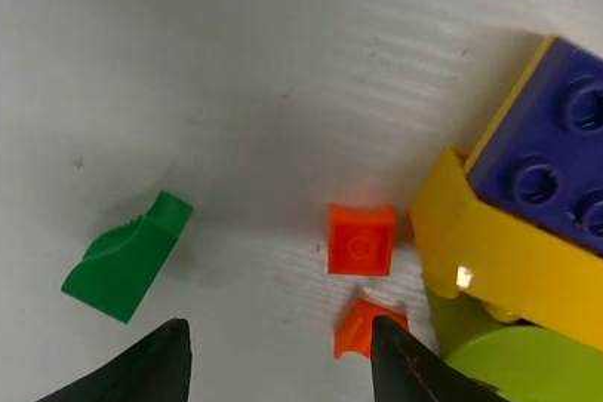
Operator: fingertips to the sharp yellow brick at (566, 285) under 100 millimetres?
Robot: Yes
